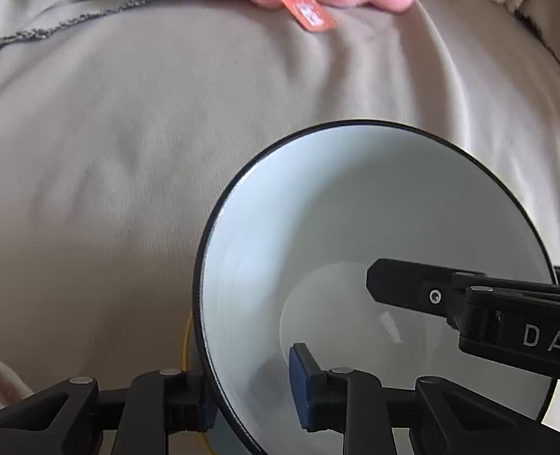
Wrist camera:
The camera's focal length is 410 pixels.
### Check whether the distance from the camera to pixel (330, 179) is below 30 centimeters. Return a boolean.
True

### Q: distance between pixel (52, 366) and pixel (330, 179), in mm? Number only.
181

